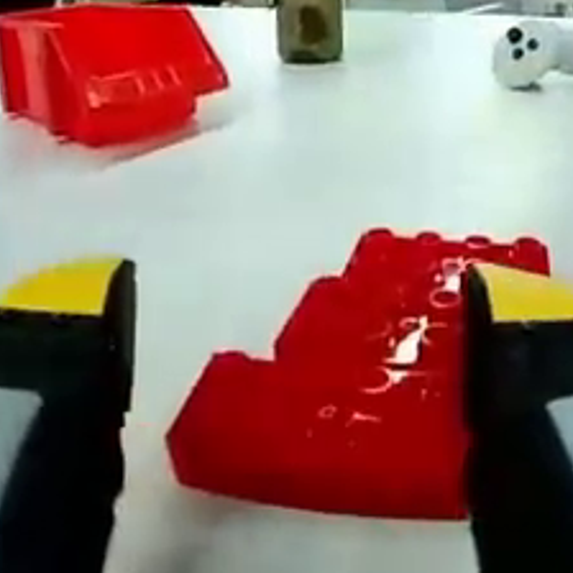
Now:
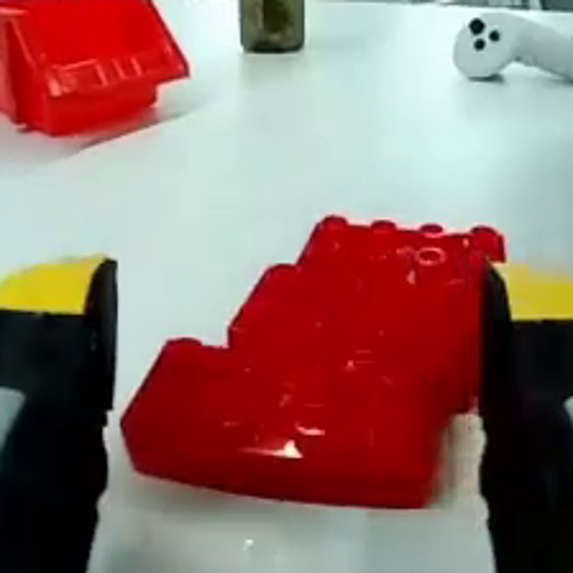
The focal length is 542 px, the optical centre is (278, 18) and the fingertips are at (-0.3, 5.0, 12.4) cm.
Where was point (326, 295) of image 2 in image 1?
[371, 307]
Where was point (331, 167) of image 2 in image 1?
[370, 178]
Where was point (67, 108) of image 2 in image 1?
[106, 120]
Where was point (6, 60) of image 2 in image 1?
[44, 71]
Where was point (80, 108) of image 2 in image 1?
[119, 119]
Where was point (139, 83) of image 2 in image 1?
[178, 94]
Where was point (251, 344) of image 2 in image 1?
[296, 356]
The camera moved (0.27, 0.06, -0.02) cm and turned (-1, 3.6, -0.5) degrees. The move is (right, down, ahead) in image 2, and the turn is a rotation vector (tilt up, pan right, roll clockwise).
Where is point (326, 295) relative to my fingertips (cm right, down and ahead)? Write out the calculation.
Same point in image 1: (371, 307)
Lens distortion: too large to triangulate
Estimated depth ≈ 13.5 cm
Right of the camera ≈ 1.3 cm
Down from the camera ≈ 7.6 cm
Offset = (right, down, depth) − fingertips = (1.3, 7.6, 13.5) − (-0.3, 5.0, 12.4) = (1.6, 2.6, 1.1) cm
Between the fingers? no
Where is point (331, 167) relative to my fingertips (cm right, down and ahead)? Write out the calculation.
Same point in image 1: (370, 178)
Lens distortion: small
With the camera's turn undone = (370, 178) rotated by (1, -3.6, 0.5) degrees = (334, 167)
Shift in x = 334 − 331 = 3 px, too small to triangulate
Estimated depth ≈ 27.4 cm
Right of the camera ≈ 2.8 cm
Down from the camera ≈ 7.8 cm
Offset = (right, down, depth) − fingertips = (2.8, 7.8, 27.4) − (-0.3, 5.0, 12.4) = (3.1, 2.8, 15.0) cm
Between the fingers? no
